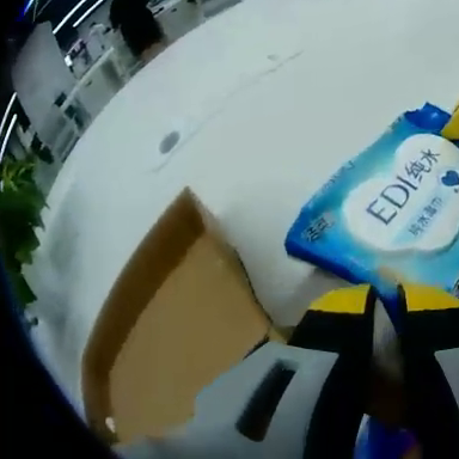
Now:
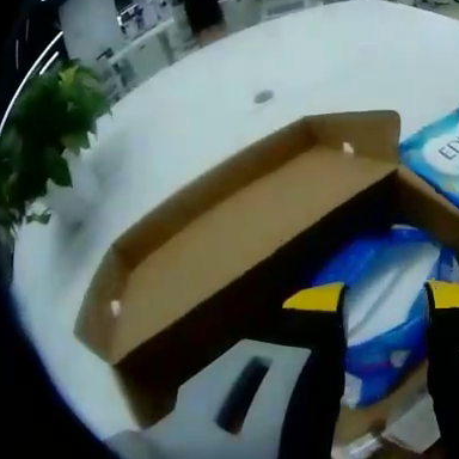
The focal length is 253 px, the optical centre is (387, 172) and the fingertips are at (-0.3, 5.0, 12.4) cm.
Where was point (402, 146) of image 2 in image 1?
[306, 212]
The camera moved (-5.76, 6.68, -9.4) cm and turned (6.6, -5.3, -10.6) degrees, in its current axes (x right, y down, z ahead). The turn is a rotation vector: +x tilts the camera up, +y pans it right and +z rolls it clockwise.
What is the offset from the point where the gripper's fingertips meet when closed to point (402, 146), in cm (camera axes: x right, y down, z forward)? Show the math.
Match in image 1: (306, 212)
Lens distortion: small
With the camera's turn undone = (306, 212) rotated by (-6.6, 5.3, 10.6) degrees = (321, 227)
Parallax in x = 321 − 402 = -81 px
Pixels from centre = 321 − 387 = -66 px
Depth = (focal length × move right − pixels from centre × move ahead) ÷ parallax = (253 × (-5.76) − (-66) × (-9.4)) ÷ (-81) = (-1457.28 − 620.4) ÷ (-81) = -2077.68 ÷ (-81) = 25.7 cm
Right of the camera = (x − centre x) × depth ÷ focal length = (402 − 387) × 25.7 ÷ 253 = 1.5 cm
Down from the camera = (y − centre y) × depth ÷ focal length = (146 − 172) × 25.7 ÷ 253 = -2.6 cm
Offset = (right, down, depth) − fingertips = (1.5, -2.6, 25.7) − (-0.3, 5.0, 12.4) = (1.8, -7.6, 13.3) cm
Between the fingers? no
